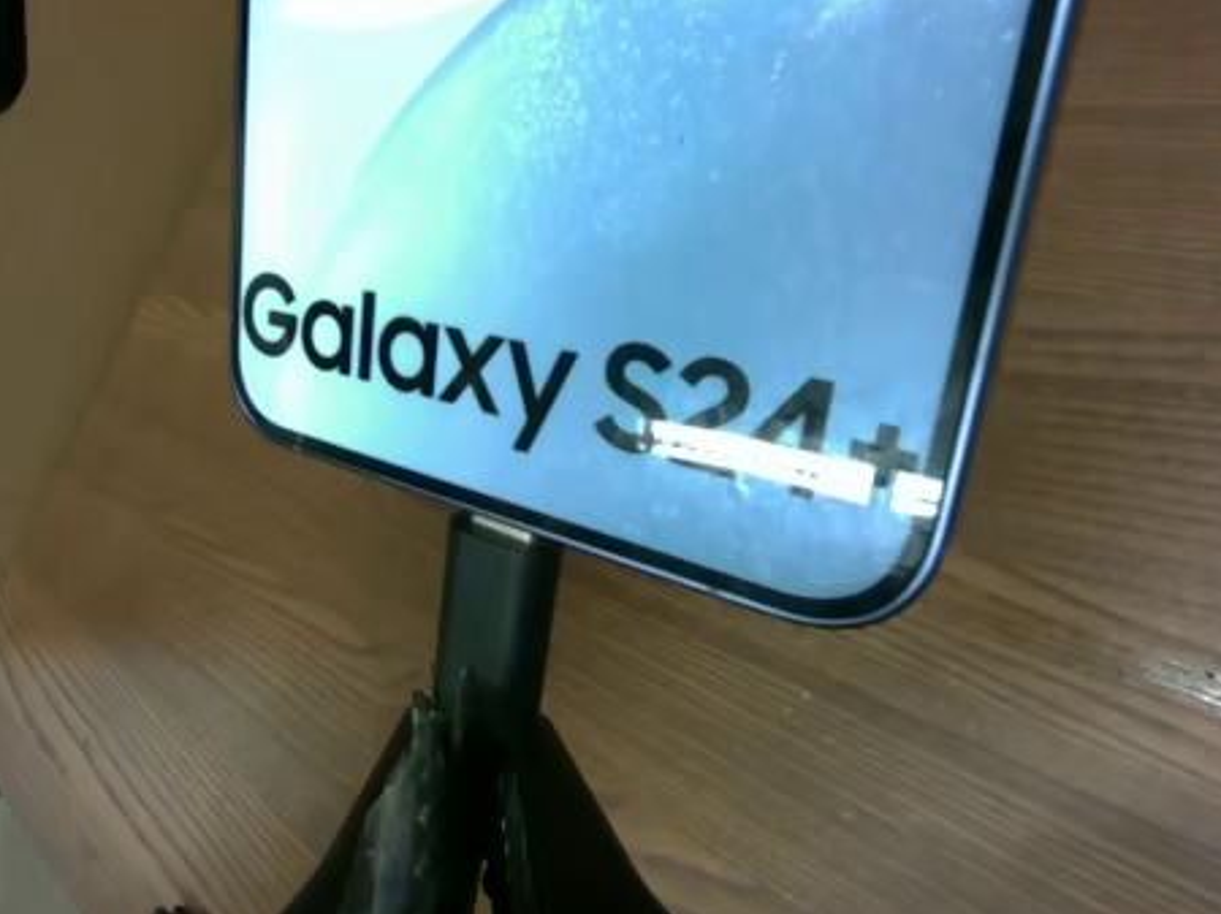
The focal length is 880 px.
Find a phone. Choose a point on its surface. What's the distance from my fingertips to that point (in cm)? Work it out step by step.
Where the fingertips would meet: pixel (500, 756), depth: about 9.5 cm
Phone: pixel (638, 169), depth: about 7.0 cm
Ahead = object depth - fingertip depth = 7.0 - 9.5 = -2.5 cm
Right of the fingertips: about 1.1 cm
Down from the fingertips: about -5.6 cm
Straight-line distance = sqrt(ahead^2 + right^2 + down^2) = sqrt((-2.5)^2 + 1.1^2 + (-5.6)^2) = 6.2 cm
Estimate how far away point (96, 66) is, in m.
0.724
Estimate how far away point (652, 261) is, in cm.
7.0
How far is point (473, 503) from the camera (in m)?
0.081
